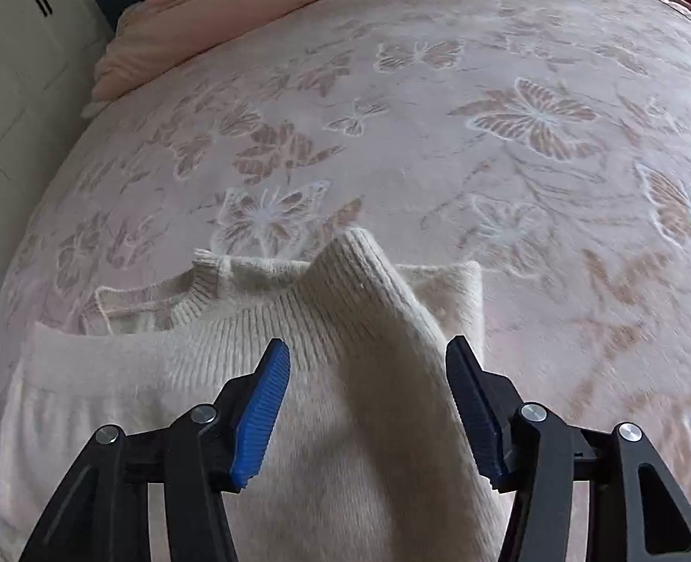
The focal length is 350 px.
> If you measured from the camera, how much farther would the surface at (458, 103) be than the surface at (300, 416)? A rough figure will do. Say it as you would aloud.
One hundred twenty-five millimetres
> Tell me the distance from the viewpoint to the surface at (277, 77). A rough figure will do. Say it as you would aloud.
Four hundred fifty-six millimetres
> Give me the range from the camera to the surface at (452, 257). A rough figure will do. Say it as you would aloud.
Two hundred twenty-two millimetres
> Depth of the surface at (659, 264) from the viewer? A rough figure will do. Say it as you would aloud.
One hundred sixty-four millimetres
> how far away is the surface at (505, 458) from the camera in this shot
A rough figure will do. Say it as you would aloud.
Sixty-six millimetres
> i need the depth for the surface at (628, 104)
A rough figure will do. Say it as you would aloud.
Two hundred forty-three millimetres
> What is the distance between the surface at (505, 458) and the surface at (452, 257), measured point to point? A rough figure will do. Say it as you would aloud.
One hundred seventy millimetres
